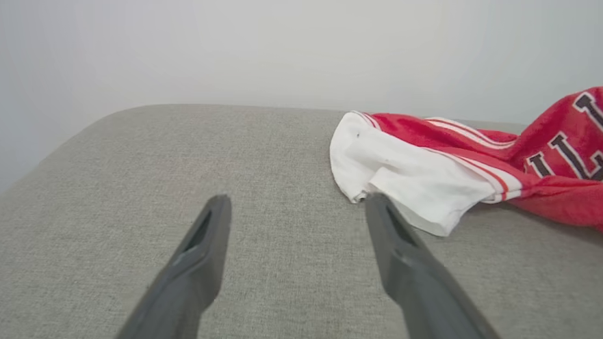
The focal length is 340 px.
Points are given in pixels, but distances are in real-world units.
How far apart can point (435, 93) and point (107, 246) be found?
479mm

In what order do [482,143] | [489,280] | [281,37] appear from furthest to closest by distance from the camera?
[281,37] > [482,143] > [489,280]

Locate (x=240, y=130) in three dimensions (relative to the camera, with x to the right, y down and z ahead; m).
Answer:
(-0.069, -0.044, 0.381)

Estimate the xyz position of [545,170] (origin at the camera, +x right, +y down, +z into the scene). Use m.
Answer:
(0.186, 0.001, 0.256)

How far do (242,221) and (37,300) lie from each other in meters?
0.135

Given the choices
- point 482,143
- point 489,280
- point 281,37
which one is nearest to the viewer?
point 489,280

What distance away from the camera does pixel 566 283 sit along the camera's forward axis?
21.0cm

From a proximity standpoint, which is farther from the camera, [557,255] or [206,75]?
[206,75]

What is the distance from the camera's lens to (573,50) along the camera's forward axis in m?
0.468

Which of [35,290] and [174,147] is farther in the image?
[174,147]

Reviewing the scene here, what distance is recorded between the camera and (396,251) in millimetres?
81

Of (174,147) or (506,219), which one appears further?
(174,147)

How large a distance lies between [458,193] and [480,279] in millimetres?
56

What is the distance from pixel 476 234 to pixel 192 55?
0.478 m

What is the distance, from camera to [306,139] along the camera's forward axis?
0.359 metres

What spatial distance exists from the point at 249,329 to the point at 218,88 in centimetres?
44.7

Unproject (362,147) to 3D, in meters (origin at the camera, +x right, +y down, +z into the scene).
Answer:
(0.052, -0.019, 0.292)

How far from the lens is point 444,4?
44.7 centimetres

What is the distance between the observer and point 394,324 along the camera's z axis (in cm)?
19.2

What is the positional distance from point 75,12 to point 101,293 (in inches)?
19.71

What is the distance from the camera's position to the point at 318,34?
0.491 metres

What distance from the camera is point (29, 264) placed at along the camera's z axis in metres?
0.231

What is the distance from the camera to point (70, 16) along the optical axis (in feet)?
1.691
